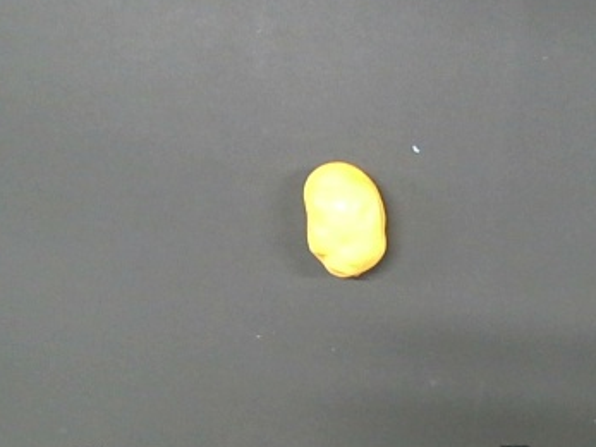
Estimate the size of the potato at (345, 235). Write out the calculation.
Real size: about 9.4 cm
Opposite edges: (345, 162), (345, 277)
Size in pixels = 277 - 162 = 115 px
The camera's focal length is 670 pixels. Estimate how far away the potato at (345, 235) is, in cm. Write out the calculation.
Distance = focal length * real size / size in pixels = 670 * 9.4 / 115 = 54.8 cm
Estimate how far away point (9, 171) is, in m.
0.588
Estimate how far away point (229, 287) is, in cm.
59.2
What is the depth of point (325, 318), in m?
0.591
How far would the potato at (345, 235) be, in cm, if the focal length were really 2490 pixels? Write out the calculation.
Distance = focal length * real size / size in pixels = 2490 * 9.4 / 115 = 203.5 cm
